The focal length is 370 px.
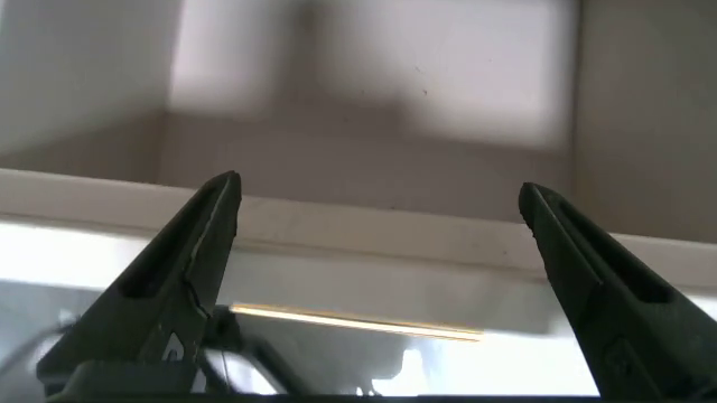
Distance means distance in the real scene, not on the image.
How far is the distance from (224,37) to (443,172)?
210 mm

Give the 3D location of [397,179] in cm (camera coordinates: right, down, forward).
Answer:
(3.2, -1.6, 29.6)

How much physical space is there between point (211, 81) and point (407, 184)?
180mm

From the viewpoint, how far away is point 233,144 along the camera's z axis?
299 mm

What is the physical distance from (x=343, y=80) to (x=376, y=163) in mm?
74

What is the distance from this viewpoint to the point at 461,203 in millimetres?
293

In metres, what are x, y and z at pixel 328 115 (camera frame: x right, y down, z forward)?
(-0.023, -0.068, 0.299)

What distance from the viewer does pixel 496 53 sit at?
11.53 inches

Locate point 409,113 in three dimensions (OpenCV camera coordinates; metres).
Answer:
(0.042, -0.070, 0.298)

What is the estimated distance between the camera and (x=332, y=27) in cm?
29.8

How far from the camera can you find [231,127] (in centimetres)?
29.8

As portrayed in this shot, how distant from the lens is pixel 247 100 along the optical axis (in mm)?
300

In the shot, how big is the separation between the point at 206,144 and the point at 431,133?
0.182m

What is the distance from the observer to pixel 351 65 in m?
0.298

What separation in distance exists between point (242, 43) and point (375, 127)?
12.9 cm

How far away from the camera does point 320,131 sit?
29.6 centimetres

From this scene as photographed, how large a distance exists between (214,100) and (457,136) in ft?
0.654

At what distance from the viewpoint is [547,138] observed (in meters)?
0.288
